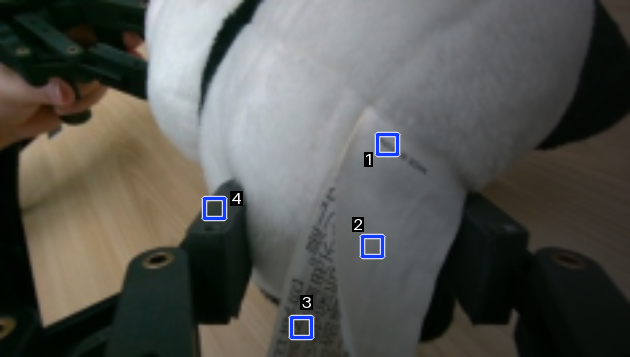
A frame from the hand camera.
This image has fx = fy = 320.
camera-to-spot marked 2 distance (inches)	3
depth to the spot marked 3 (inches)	3
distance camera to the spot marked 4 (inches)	3
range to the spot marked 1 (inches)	3
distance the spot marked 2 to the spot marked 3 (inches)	1
